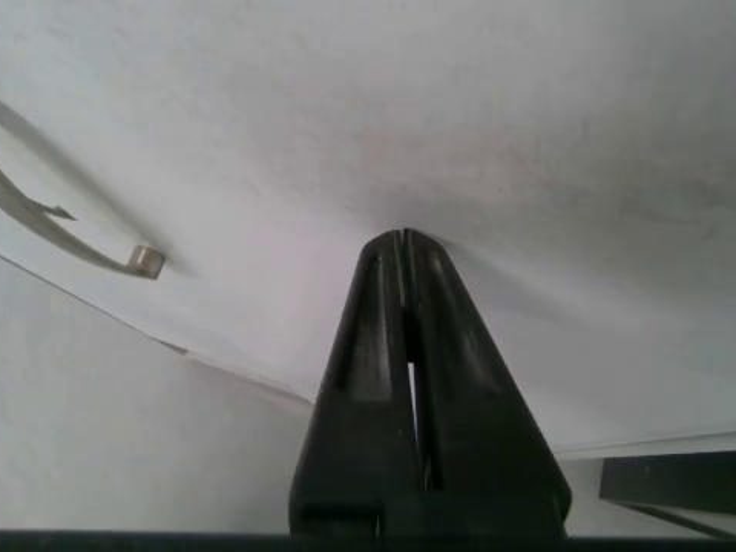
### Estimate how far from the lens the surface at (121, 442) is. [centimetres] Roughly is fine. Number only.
86

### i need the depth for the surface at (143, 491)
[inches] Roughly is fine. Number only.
33

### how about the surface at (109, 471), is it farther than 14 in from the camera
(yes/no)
yes

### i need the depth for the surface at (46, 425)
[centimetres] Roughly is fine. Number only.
89

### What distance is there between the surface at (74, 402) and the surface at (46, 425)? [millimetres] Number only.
65

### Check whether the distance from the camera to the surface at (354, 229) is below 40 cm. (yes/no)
yes

